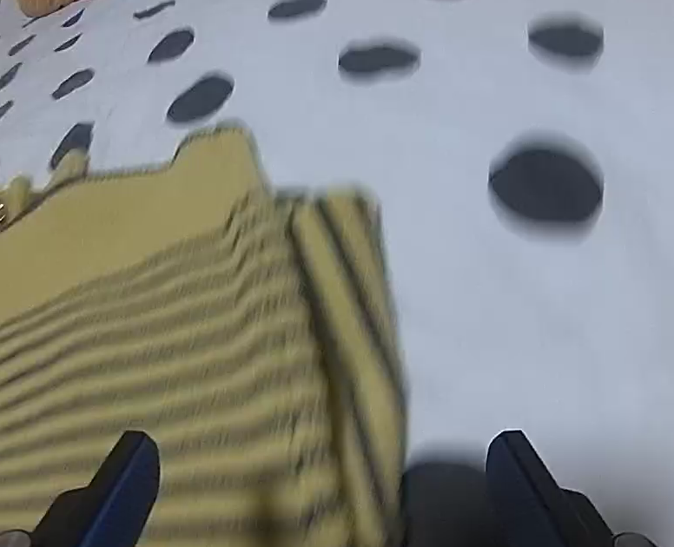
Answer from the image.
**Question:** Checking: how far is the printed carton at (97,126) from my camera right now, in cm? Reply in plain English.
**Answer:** There isn't a printed carton in this view.

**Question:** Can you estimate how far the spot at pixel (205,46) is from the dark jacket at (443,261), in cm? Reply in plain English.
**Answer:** I don't see the dark jacket anywhere in the frame.

